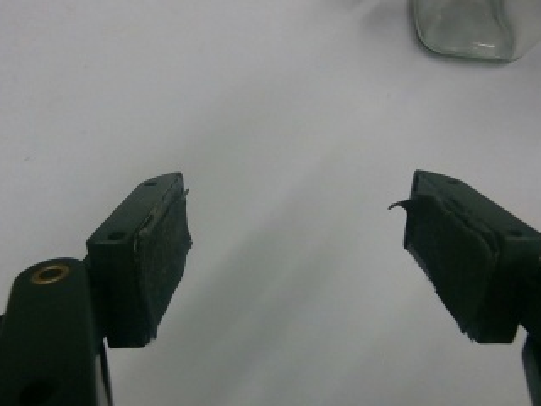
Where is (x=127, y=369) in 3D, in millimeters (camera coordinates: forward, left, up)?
(158, 62, -72)

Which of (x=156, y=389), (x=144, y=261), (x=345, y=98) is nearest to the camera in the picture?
(x=144, y=261)

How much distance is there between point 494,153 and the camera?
211mm

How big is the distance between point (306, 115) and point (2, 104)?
0.162 metres

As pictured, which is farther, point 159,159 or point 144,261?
point 159,159

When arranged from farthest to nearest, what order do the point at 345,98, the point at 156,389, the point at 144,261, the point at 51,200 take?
the point at 345,98 → the point at 51,200 → the point at 156,389 → the point at 144,261

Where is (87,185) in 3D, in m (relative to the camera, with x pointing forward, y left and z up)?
(0.183, 0.091, 0.009)

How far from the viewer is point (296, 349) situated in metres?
0.167

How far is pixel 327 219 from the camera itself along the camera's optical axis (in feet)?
0.618

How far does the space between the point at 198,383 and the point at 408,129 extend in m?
0.172

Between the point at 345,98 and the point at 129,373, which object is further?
the point at 345,98

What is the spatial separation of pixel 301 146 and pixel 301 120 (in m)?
0.016

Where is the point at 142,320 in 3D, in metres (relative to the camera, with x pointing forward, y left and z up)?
(0.074, 0.026, -0.024)

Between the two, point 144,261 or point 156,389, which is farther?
point 156,389

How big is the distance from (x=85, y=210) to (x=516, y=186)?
231 millimetres

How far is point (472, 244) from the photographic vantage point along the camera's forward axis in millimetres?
75

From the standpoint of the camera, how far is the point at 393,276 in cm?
18.2

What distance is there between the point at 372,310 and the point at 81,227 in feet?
0.476

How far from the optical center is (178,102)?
0.202 metres

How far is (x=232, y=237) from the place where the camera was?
7.12 inches

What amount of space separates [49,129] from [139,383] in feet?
0.437

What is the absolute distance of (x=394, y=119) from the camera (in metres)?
0.212

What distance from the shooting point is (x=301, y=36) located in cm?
22.4
